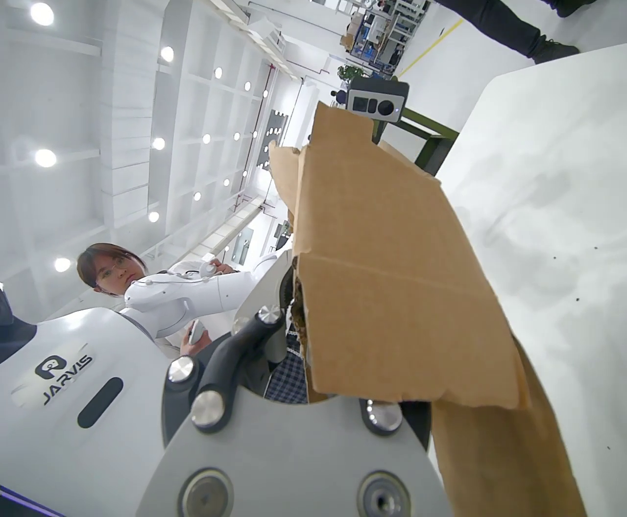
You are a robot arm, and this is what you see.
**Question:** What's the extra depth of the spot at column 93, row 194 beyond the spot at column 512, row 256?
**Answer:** 10.7 ft

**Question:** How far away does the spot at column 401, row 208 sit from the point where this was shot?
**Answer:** 0.3 ft

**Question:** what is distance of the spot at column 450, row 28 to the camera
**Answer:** 6.9 ft

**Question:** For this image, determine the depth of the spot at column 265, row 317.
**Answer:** 0.3 ft

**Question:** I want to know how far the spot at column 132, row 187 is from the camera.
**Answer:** 12.8 ft

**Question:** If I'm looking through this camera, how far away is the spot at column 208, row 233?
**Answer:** 20.1 ft

